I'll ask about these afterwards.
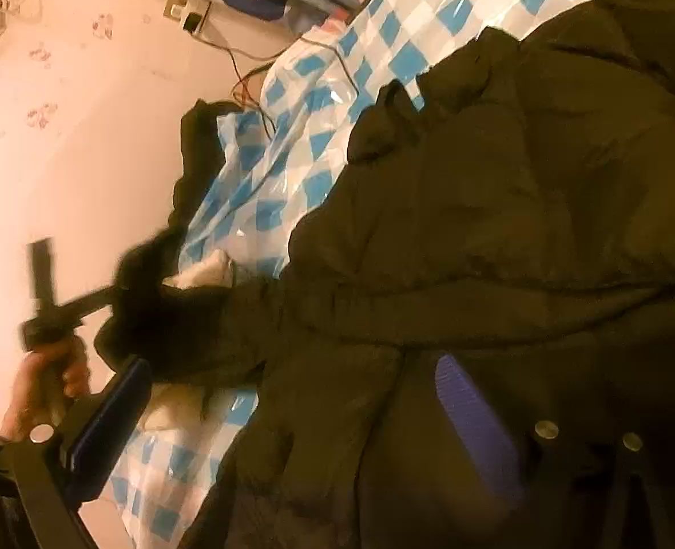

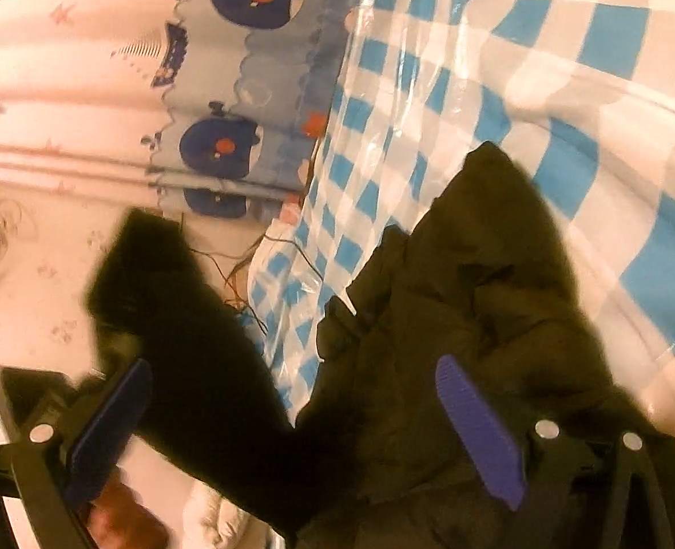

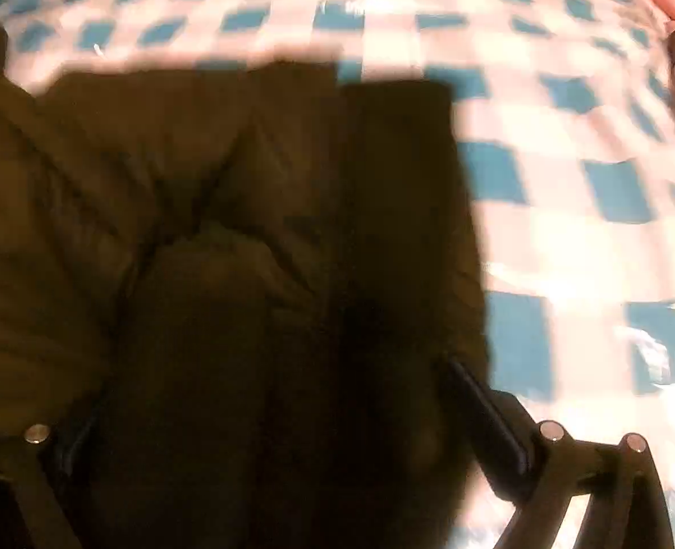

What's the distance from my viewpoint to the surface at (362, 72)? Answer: 293 mm.
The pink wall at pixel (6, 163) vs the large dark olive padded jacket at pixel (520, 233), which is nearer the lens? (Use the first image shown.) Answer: The large dark olive padded jacket is closest.
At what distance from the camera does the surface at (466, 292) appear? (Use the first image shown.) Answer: 168 mm or so.
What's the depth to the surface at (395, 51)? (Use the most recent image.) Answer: Estimated at 303 mm.
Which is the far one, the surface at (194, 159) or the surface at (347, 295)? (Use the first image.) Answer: The surface at (194, 159) sits farther back.
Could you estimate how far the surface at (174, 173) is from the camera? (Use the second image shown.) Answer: Roughly 916 mm from the viewpoint.
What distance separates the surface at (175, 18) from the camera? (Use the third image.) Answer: 346 mm, roughly.
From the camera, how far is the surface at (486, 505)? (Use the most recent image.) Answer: Roughly 124 mm from the viewpoint.
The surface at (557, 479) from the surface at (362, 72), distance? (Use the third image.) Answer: Straight line: 335 mm.
